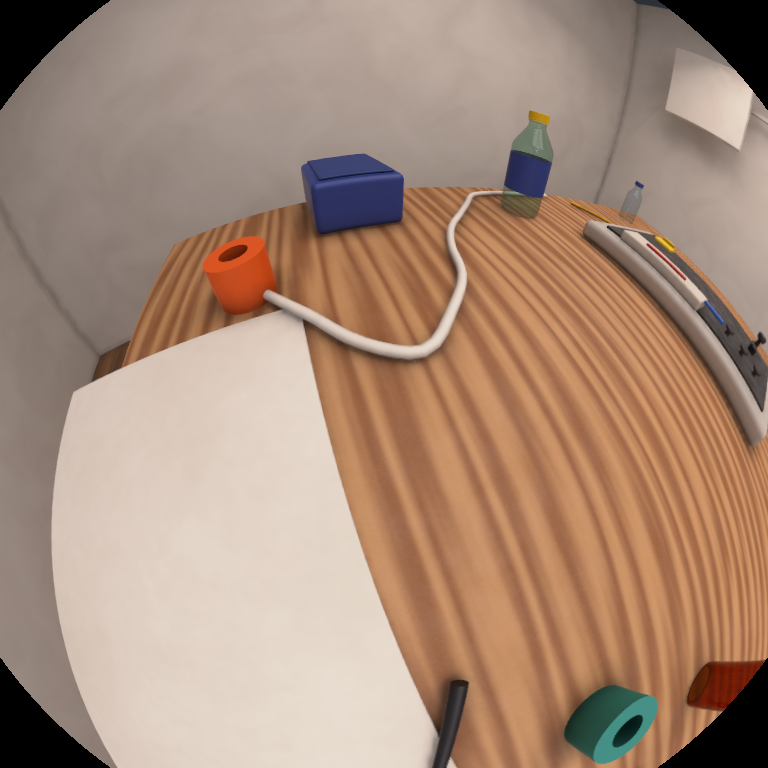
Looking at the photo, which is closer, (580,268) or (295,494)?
(295,494)

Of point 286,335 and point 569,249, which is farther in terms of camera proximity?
point 569,249

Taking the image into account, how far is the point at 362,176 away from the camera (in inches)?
14.79

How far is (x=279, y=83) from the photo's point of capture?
657mm

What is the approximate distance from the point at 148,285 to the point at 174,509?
1672 mm

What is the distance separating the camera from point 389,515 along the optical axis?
202 millimetres

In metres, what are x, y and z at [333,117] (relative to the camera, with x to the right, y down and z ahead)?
(-0.231, -1.218, 0.878)

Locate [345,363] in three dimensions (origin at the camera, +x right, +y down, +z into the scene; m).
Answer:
(-0.039, -0.021, 0.284)

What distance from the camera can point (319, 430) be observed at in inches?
9.43

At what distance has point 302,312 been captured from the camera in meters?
0.31

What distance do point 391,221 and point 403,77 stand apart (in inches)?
46.24

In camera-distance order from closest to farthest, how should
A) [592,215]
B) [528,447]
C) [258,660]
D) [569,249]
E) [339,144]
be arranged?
[258,660] < [528,447] < [569,249] < [592,215] < [339,144]

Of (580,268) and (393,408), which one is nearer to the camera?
(393,408)

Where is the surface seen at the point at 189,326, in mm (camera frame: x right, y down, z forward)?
(-269, -80, 324)

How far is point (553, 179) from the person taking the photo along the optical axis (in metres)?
1.39

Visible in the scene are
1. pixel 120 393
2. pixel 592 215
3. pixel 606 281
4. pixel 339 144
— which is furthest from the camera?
pixel 339 144

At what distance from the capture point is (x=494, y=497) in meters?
0.21

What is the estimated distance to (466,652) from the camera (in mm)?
137

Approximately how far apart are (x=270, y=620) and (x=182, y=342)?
335mm

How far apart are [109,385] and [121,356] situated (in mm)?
1684

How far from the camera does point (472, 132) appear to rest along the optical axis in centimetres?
107.0

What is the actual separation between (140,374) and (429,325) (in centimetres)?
37.6

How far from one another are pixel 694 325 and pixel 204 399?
78.4 centimetres
